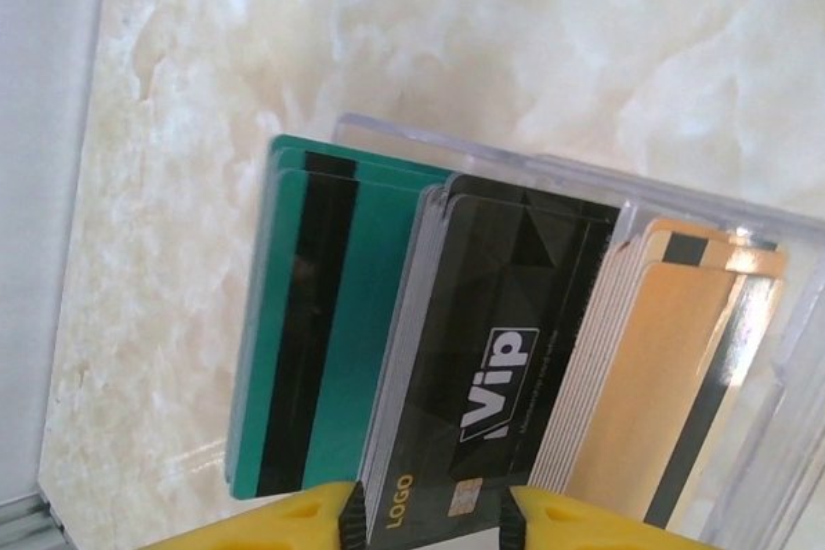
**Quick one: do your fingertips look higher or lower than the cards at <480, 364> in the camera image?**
Lower.

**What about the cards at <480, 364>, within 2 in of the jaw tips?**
Yes.

